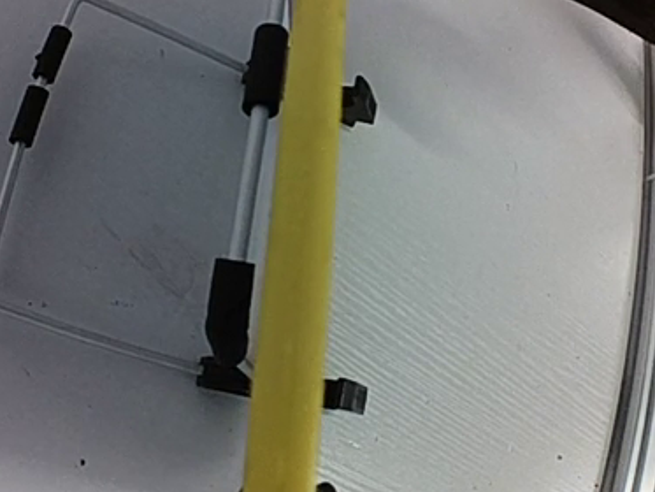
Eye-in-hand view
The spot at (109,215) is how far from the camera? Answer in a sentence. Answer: The spot at (109,215) appears at a camera distance of 24.5 cm.
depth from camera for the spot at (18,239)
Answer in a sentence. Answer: The z-distance from the camera to the spot at (18,239) is 22.2 cm.
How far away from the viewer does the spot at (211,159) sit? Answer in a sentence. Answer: Along the camera's viewing axis, the spot at (211,159) is 27.9 cm out.
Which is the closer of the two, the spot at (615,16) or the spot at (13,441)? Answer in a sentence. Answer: For the spot at (615,16) versus the spot at (13,441), closer to the camera is the spot at (13,441).
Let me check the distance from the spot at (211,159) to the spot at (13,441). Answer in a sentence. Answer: The real-world distance between the spot at (211,159) and the spot at (13,441) is approximately 15.6 cm.
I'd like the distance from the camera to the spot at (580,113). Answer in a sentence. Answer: The distance from the camera to the spot at (580,113) is 47.2 cm.
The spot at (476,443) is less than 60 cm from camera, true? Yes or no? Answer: Yes.
